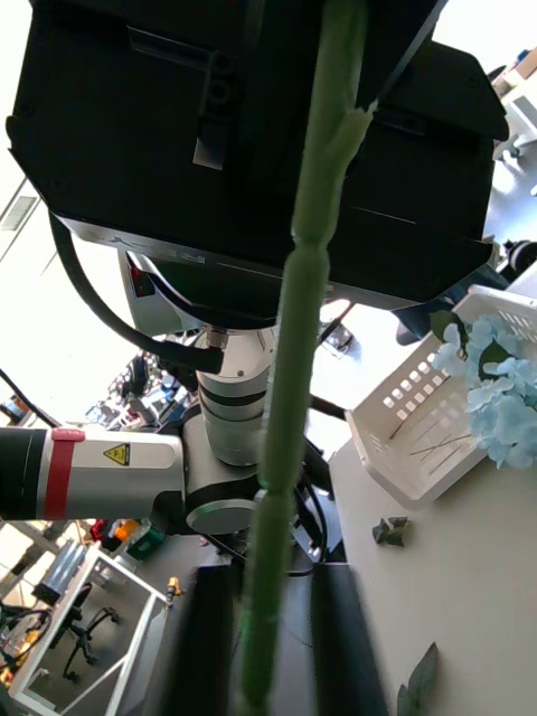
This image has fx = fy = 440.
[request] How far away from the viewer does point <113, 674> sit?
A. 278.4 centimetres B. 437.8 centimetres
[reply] A
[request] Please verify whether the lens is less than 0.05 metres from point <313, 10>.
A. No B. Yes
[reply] A
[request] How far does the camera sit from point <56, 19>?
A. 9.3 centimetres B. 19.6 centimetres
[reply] A
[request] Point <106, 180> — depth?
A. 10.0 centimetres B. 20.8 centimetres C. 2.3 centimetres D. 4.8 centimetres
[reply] A
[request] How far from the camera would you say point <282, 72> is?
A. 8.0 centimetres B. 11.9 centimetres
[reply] A
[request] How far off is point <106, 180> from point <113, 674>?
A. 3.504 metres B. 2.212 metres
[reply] A
